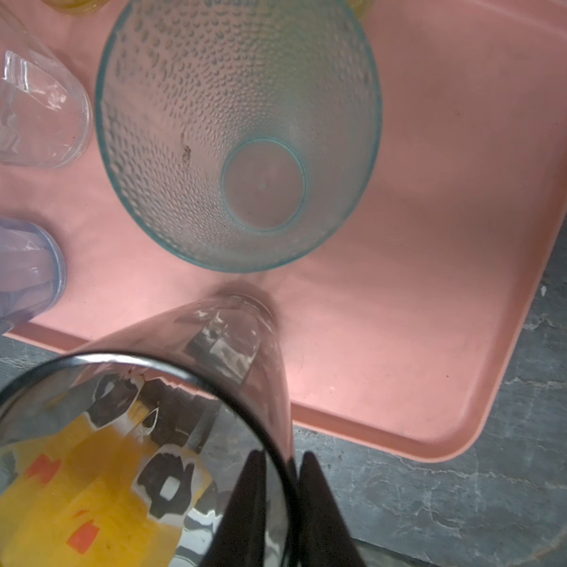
The lateral shift required before the jaws line up with the salmon-pink plastic tray at x=400, y=305 is 81 millimetres right.
Seen from the camera, the salmon-pink plastic tray at x=400, y=305 lies at a depth of 210 millimetres.
